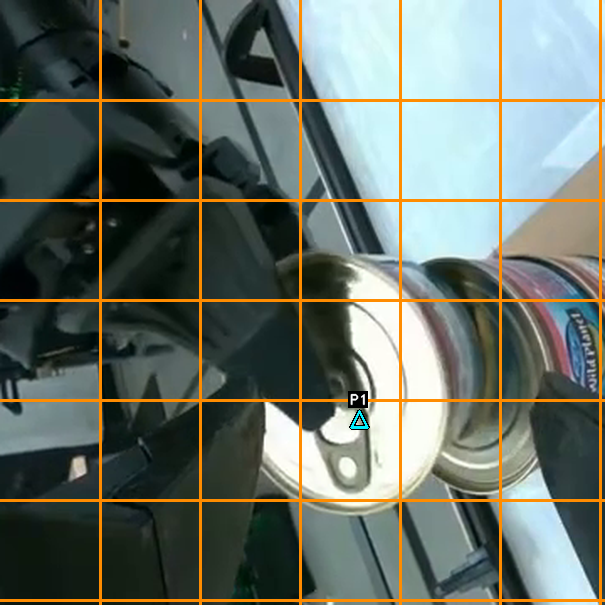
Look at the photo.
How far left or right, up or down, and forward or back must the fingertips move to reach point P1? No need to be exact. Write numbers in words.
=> one centimetre to the left / three centimetres down / five centimetres forward
